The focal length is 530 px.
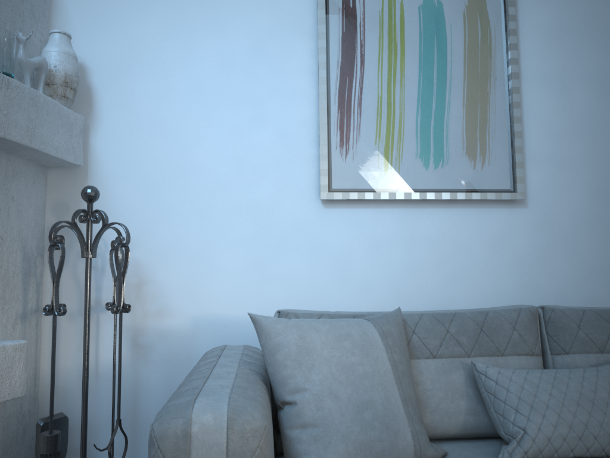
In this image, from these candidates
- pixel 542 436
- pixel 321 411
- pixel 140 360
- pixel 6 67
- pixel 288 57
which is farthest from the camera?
pixel 288 57

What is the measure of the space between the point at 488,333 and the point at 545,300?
0.86 meters

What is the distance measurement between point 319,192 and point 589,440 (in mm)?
1425

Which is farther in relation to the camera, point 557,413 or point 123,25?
point 123,25

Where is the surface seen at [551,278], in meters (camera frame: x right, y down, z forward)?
(1.16, 0.23, 2.49)

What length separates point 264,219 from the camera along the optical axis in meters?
2.41

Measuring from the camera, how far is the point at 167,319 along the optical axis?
2.34 metres

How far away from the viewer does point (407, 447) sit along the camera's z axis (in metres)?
1.40

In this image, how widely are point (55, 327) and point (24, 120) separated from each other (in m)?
0.77

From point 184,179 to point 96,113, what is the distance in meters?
0.50

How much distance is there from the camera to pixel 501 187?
2480 mm

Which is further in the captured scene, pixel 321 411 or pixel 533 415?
pixel 533 415

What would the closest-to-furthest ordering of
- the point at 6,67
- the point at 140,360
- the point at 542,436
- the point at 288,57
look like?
the point at 542,436, the point at 6,67, the point at 140,360, the point at 288,57

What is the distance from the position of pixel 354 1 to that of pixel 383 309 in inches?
57.3

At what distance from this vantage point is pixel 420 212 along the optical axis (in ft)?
8.11

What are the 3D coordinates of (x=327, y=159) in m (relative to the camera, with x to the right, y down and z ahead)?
(0.11, -0.32, 2.43)

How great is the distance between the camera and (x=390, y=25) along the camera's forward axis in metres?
2.51

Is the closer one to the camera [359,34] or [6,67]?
[6,67]

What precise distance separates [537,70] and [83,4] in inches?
85.8

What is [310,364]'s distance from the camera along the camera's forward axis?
1430 millimetres

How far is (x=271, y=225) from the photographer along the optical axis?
241 cm

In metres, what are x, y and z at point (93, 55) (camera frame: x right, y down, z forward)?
(-0.97, -0.80, 2.42)

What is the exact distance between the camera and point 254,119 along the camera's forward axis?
8.05 ft
